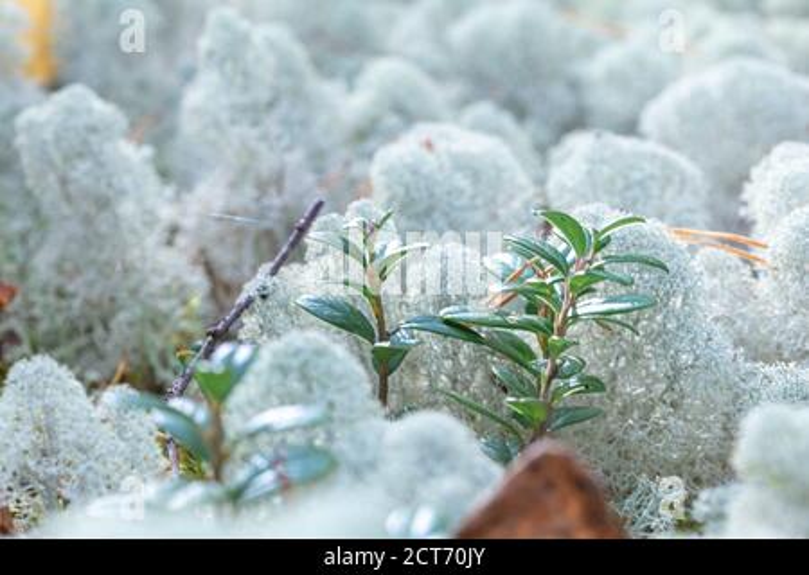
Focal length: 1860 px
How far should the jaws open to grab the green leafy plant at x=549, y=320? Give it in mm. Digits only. 42
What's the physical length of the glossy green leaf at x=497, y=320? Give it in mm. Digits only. 21
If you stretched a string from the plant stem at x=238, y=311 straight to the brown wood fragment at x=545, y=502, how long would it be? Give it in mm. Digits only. 98
